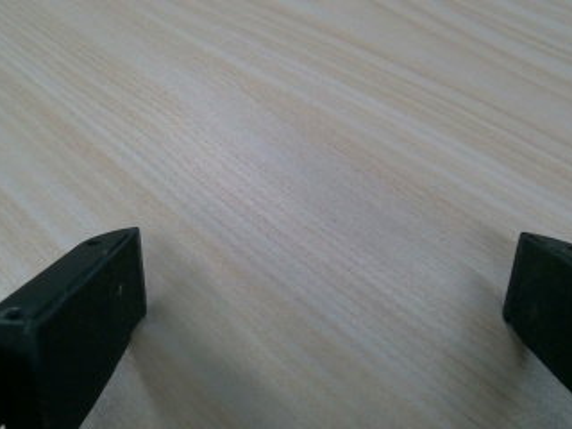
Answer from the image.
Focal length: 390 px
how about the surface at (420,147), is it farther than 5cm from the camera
yes
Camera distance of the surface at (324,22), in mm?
roughly 148mm
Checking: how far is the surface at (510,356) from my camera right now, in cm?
roughly 9.3cm
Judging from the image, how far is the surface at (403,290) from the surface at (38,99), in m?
roughly 0.132m
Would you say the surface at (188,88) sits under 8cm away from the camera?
no
